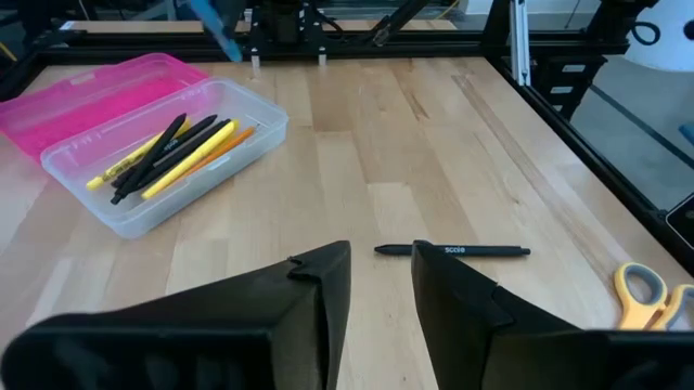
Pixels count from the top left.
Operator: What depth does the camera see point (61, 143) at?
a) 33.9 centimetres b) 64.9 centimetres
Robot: a)
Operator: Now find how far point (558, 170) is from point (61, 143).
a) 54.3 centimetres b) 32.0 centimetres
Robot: a)
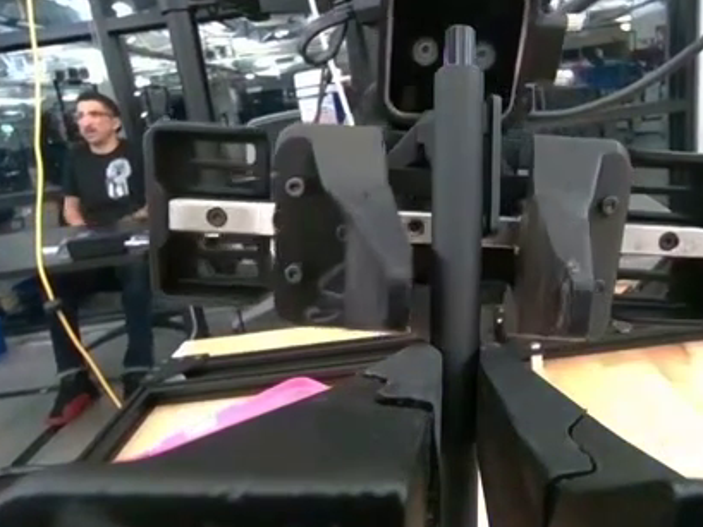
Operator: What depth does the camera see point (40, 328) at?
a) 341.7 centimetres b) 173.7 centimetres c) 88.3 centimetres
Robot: a)
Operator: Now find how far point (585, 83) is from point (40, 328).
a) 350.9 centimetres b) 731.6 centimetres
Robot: a)
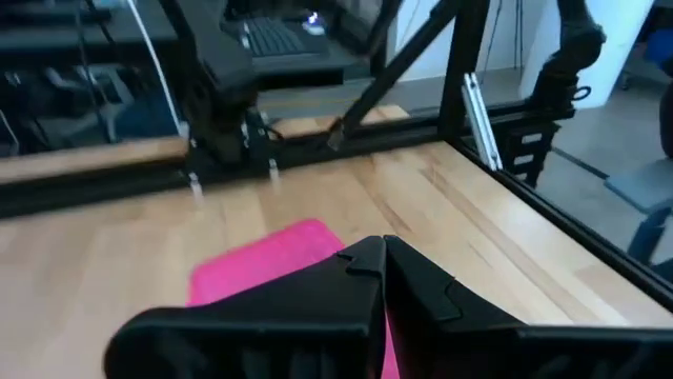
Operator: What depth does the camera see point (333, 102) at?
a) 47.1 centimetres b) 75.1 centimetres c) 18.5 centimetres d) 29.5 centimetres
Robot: b)
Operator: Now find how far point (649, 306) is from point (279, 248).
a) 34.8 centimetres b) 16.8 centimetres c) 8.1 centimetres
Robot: a)
